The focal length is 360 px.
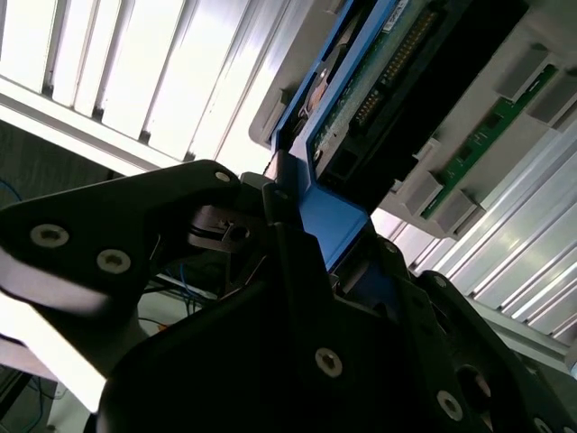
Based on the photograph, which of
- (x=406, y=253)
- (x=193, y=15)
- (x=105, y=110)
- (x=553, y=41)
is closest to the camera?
(x=553, y=41)

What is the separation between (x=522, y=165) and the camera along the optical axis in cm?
29.8

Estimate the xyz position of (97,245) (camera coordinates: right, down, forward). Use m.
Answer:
(-0.037, 0.006, 0.070)

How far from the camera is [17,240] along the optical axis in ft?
0.207

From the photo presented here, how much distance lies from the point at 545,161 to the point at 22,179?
1490 millimetres

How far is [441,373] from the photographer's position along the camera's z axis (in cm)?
7.3

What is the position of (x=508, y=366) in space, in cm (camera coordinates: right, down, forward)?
(5.8, 4.0, 9.2)

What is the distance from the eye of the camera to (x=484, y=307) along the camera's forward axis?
0.382 m

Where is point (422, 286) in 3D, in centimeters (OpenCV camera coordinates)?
(4.5, 2.4, 11.8)

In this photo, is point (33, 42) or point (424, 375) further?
point (33, 42)

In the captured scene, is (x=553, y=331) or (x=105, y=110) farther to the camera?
(x=553, y=331)

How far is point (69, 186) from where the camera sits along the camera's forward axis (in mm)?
1251

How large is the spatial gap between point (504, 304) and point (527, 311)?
0.030 metres

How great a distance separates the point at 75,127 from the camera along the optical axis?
295 millimetres

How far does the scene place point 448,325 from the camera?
107 millimetres

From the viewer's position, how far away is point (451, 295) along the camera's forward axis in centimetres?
11.4

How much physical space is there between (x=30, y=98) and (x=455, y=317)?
33.2 centimetres

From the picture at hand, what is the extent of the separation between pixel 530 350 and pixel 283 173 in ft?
1.405

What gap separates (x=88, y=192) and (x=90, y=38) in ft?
0.775

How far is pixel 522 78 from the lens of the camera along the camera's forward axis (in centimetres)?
24.5

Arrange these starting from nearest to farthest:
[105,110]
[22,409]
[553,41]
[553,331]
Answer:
[553,41] < [105,110] < [553,331] < [22,409]

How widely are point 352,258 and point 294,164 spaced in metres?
0.047
